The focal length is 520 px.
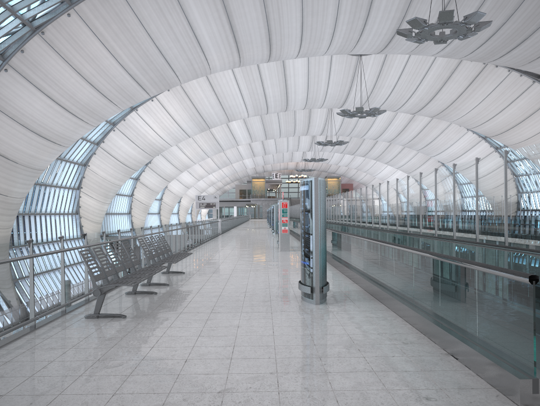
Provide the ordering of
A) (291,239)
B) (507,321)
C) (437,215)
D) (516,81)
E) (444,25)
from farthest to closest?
(516,81) > (291,239) > (444,25) > (437,215) > (507,321)

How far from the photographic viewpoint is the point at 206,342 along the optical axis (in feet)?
17.9

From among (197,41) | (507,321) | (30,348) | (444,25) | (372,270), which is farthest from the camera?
(197,41)

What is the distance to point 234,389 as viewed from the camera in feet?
13.1

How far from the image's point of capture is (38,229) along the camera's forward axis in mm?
39201

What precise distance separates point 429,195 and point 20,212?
109 ft

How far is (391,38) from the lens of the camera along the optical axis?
31730 mm

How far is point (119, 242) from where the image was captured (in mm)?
10140

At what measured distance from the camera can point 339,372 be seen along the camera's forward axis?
437 cm

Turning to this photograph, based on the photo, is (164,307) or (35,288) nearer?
(35,288)

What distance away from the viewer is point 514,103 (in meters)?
45.8

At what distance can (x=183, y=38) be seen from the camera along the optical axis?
28.3m

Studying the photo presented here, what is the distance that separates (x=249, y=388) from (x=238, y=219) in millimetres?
56628

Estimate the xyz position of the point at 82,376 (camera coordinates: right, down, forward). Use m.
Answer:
(-1.58, 1.46, 4.34)

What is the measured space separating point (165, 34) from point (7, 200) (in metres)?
13.8

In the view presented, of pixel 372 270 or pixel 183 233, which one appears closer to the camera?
pixel 372 270

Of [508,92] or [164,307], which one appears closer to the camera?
[164,307]

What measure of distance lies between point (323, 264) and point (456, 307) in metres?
2.95

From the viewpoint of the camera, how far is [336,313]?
693 centimetres

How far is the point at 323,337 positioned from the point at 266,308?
1868 millimetres

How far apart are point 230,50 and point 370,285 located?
24.8m

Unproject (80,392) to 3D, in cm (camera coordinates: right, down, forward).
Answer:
(-145, 145, 394)

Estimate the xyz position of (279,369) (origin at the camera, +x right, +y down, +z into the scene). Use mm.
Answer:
(79, 1447, 4483)
